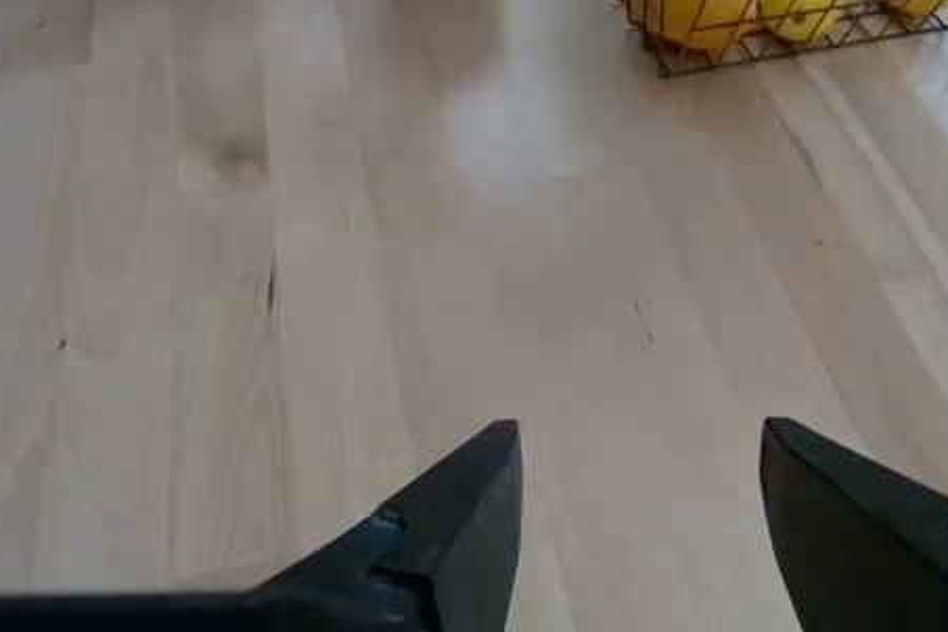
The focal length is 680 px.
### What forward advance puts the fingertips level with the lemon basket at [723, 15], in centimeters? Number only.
33.8

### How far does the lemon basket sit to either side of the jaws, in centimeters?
right by 7.8

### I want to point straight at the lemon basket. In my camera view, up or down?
up

